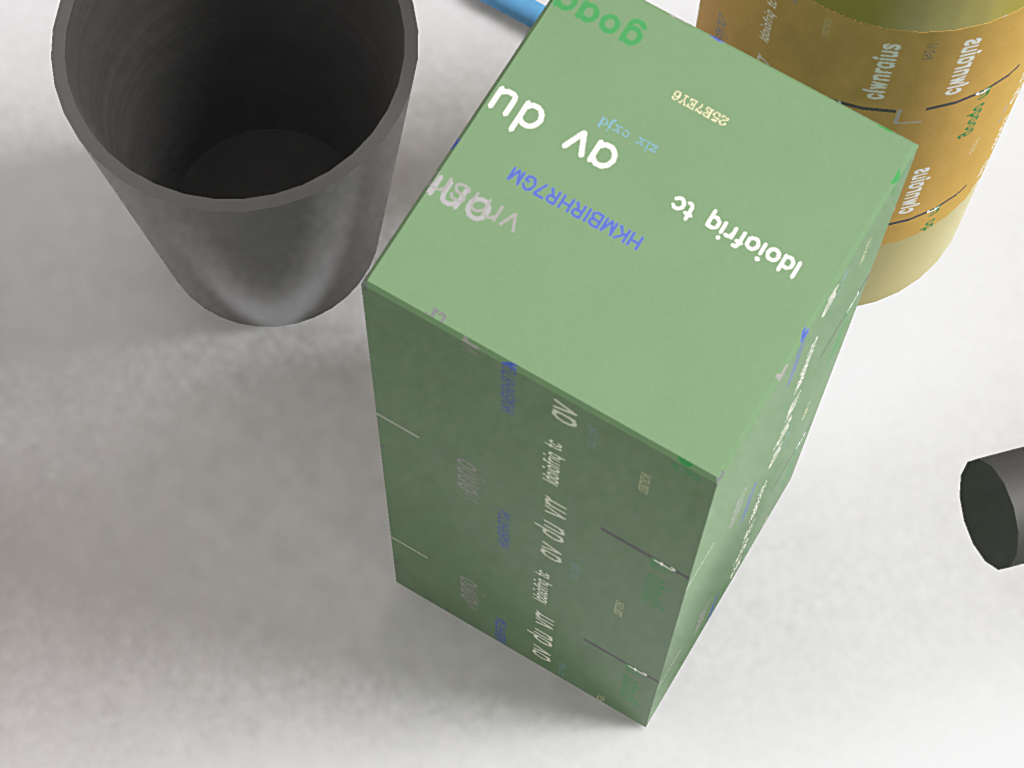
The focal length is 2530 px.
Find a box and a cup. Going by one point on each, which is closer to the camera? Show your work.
Box: at (616, 336), depth ~ 42.8 cm
Cup: at (245, 137), depth ~ 65.0 cm
Comparison: 42.8 < 65.0
Closer to the camera: box
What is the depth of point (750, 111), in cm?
44.3
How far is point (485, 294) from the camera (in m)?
0.43
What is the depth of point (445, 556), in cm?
56.5
